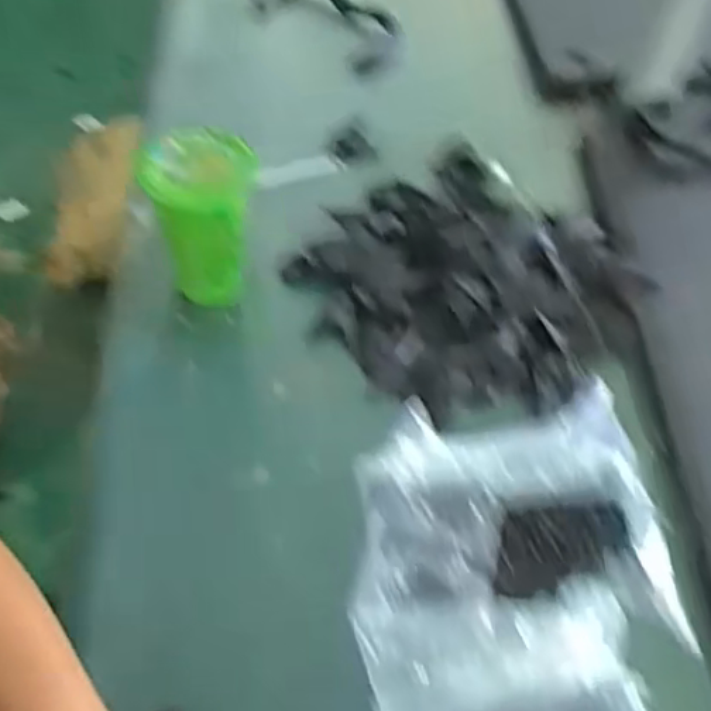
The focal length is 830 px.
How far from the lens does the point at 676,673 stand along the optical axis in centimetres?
53.4

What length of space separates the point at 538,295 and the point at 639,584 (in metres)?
0.26

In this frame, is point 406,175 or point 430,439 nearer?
point 430,439

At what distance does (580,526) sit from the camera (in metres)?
0.61

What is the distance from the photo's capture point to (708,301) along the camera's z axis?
87.2 cm

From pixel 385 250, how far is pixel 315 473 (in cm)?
22.4

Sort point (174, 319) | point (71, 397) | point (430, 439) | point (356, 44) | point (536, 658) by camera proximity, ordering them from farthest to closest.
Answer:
point (71, 397) → point (356, 44) → point (174, 319) → point (430, 439) → point (536, 658)

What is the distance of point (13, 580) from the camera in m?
0.42

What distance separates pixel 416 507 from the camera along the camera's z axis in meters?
0.57

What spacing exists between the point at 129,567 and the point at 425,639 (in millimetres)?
234

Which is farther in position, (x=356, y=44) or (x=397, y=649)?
(x=356, y=44)

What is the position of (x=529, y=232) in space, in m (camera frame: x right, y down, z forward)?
(0.157, -0.111, 0.746)

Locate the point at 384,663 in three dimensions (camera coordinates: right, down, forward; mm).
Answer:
(18, 188, 506)

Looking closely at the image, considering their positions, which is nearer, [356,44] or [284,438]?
[284,438]

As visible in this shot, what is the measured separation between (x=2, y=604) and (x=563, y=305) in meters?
0.49

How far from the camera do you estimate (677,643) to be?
0.55m

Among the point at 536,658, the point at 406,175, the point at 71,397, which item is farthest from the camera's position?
the point at 71,397

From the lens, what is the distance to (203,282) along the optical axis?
2.146 feet

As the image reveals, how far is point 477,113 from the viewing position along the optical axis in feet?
2.94

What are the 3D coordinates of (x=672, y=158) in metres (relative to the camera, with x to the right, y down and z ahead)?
(0.311, -0.193, 0.813)

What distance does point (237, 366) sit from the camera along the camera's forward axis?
0.66 meters

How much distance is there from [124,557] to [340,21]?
647mm

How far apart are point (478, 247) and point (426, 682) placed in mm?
366
